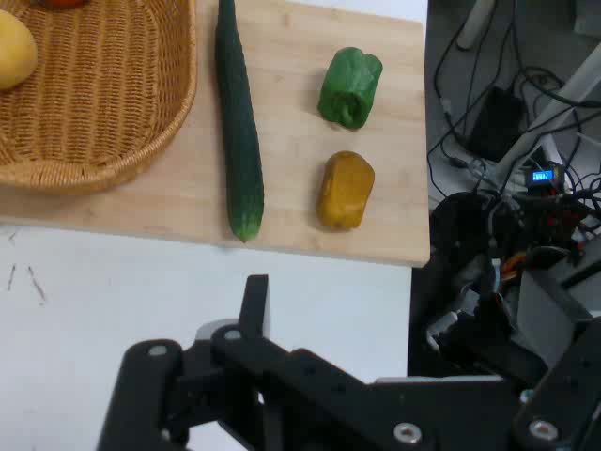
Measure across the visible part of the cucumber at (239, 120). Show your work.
Actual span ~ 3.9 cm
Edge pixels: (220, 122), (254, 119)
Span in pixels = sqrt((254 - 220)**2 + (122 - 119)**2) = 34 px
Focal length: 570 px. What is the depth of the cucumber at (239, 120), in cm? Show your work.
Distance from the camera = focal length * actual span / span in pixels = 570 * 3.9 / 34 = 65.4 cm
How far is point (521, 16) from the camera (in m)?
1.857
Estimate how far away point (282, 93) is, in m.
0.703
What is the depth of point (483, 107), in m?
1.630
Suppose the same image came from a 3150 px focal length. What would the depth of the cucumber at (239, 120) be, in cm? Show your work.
Distance from the camera = focal length * actual span / span in pixels = 3150 * 3.9 / 34 = 361.3 cm
